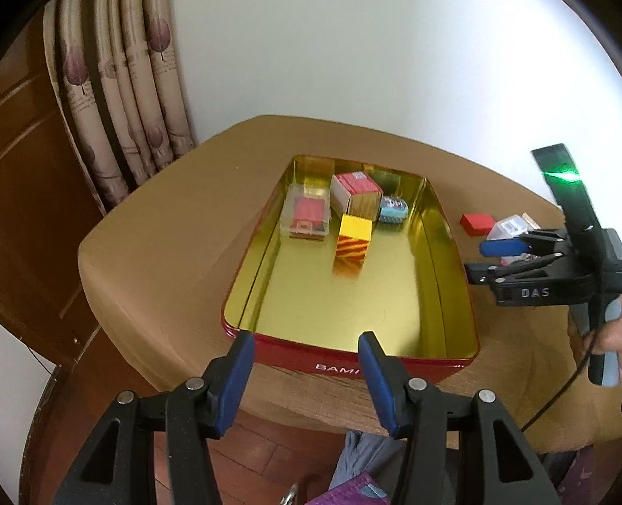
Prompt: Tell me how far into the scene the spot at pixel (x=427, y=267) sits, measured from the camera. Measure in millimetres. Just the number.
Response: 242

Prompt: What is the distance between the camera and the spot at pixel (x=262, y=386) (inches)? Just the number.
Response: 6.7

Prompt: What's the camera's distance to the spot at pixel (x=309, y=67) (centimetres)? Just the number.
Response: 48.4

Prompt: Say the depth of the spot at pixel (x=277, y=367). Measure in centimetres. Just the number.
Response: 17.9

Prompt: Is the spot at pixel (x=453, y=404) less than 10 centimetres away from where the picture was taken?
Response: Yep

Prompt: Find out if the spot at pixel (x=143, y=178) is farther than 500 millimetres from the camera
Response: Yep

